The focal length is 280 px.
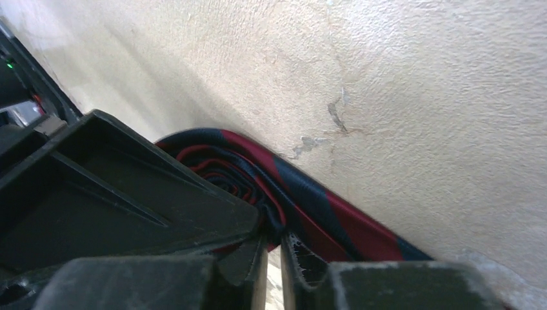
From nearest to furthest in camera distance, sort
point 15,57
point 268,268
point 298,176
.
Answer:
point 268,268 < point 298,176 < point 15,57

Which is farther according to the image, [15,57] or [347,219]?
[15,57]

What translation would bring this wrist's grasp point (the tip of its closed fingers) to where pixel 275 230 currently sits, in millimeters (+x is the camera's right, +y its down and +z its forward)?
(1, -2, -13)

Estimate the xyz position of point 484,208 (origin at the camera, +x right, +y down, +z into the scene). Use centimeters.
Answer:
(6.0, 1.5, 8.0)

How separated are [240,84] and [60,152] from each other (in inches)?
2.88

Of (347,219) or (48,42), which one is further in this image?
(48,42)

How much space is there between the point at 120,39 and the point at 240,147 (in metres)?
0.114

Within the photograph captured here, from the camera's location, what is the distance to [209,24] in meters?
0.117

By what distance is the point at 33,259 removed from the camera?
3.43 inches

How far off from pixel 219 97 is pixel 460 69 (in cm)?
10.3

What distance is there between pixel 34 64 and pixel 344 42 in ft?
1.555

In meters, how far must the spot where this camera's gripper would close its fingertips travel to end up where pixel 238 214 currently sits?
0.033

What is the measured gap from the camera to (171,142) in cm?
17.0

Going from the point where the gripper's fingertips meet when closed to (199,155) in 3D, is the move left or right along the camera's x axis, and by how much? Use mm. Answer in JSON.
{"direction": "left", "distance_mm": 43}

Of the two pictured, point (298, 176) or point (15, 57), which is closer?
point (298, 176)

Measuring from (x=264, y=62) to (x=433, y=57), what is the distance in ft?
0.197

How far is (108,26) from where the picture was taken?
18.0cm

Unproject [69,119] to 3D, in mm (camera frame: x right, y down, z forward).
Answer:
(-294, -56, 389)

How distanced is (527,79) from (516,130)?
1.2 centimetres

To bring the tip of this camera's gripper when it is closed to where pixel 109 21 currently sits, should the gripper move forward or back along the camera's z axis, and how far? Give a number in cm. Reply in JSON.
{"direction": "forward", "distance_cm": 3.0}

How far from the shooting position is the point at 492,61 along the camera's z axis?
0.206ft

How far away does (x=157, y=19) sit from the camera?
0.460 feet

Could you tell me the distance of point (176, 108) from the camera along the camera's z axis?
0.174 m

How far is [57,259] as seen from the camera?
0.089 m

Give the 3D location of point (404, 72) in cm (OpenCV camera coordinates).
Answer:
(3.5, -2.4, 7.6)

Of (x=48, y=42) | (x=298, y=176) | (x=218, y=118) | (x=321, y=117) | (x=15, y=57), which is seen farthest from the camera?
(x=15, y=57)

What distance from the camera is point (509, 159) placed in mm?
70
